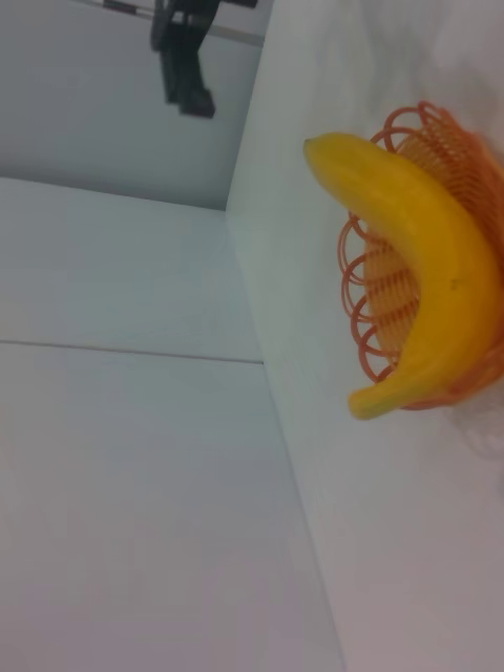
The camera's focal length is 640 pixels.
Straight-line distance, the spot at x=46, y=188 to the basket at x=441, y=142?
roughly 65.0 cm

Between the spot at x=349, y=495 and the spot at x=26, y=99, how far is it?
roughly 66.2 cm

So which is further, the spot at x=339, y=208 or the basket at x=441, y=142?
the spot at x=339, y=208

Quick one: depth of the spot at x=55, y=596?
roughly 42.2 cm

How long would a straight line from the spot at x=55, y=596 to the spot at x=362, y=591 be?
roughly 20.4 cm

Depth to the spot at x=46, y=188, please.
roughly 85.7 cm

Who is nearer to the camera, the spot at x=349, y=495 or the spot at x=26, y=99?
the spot at x=349, y=495

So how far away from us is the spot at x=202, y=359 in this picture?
roughly 66.1 cm

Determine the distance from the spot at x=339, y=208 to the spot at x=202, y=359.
roughly 22.3 cm

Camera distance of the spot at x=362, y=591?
roughly 43.4 cm

